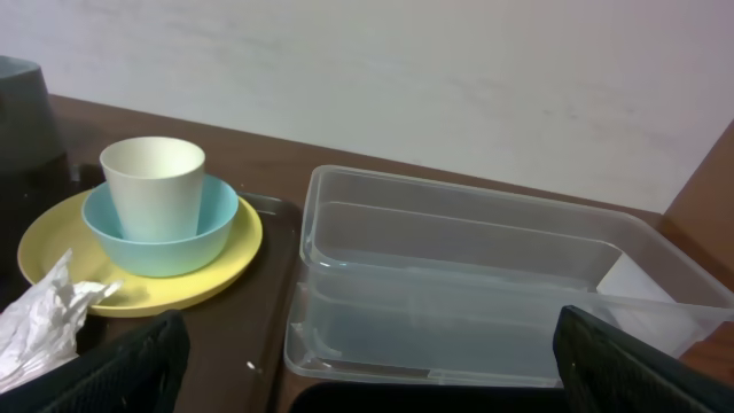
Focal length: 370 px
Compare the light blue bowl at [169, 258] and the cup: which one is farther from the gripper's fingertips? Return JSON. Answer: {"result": "cup"}
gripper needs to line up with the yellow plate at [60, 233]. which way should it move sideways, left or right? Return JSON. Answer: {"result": "left"}
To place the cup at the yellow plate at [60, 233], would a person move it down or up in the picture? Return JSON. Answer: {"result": "down"}
